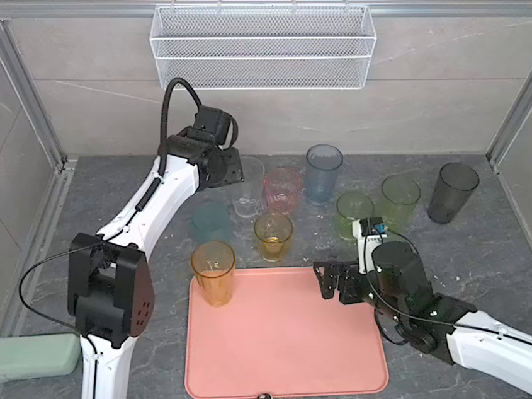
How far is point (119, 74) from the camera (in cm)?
107.1
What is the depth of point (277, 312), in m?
0.96
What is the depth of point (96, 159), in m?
1.24
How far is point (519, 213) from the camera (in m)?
1.18
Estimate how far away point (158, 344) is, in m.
0.91
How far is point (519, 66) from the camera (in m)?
1.07
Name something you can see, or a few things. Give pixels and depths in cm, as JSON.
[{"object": "blue tall glass", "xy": [323, 165], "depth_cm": 103.4}, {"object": "pink plastic tray", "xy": [275, 327], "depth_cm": 92.7}, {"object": "clear glass", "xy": [245, 208], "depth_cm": 109.4}, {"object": "pink glass", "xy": [282, 186], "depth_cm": 110.9}, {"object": "white wire mesh basket", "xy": [218, 55], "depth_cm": 95.8}, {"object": "short amber glass", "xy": [272, 231], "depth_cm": 104.7}]
